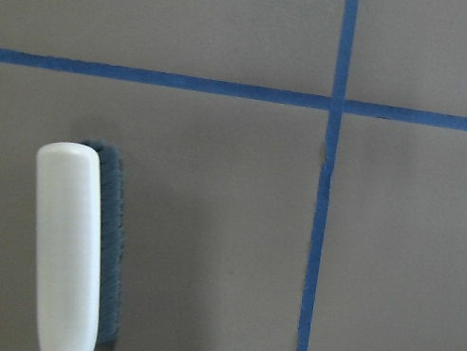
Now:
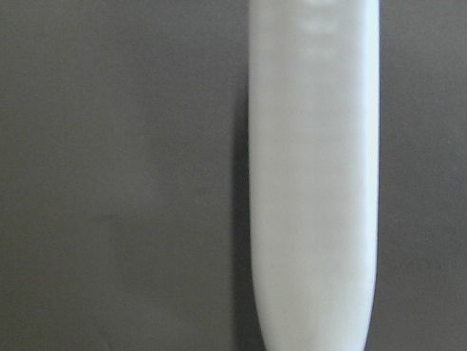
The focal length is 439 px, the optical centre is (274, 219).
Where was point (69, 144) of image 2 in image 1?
out of view
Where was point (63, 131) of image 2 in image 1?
out of view
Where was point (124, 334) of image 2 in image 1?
out of view
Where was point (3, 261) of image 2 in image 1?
out of view
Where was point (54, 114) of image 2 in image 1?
out of view
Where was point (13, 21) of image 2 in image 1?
out of view
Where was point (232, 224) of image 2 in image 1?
out of view
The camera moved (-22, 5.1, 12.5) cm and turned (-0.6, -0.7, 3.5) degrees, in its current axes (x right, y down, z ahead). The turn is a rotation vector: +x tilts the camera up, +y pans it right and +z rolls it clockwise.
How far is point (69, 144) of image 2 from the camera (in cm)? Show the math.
In image 1: out of view, so can't triangulate
Estimated depth ≈ 21.3 cm
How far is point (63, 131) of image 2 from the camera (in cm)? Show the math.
In image 1: out of view, so can't triangulate
Estimated depth ≈ 21.2 cm
